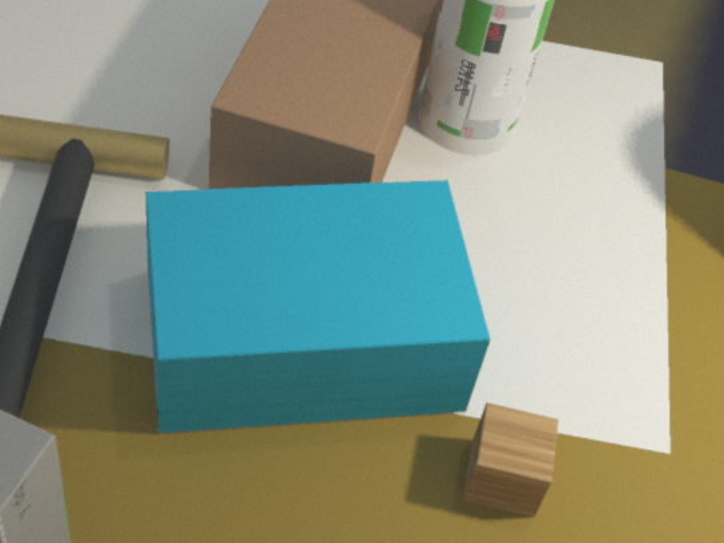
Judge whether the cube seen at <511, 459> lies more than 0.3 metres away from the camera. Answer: yep
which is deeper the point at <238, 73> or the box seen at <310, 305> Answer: the point at <238, 73>
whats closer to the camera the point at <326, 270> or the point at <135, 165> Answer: the point at <326, 270>
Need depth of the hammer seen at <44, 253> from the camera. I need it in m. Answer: 0.710 metres
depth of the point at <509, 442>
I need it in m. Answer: 0.652 metres
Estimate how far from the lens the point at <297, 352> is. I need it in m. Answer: 0.633 metres
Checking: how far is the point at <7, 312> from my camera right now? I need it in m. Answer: 0.686 metres
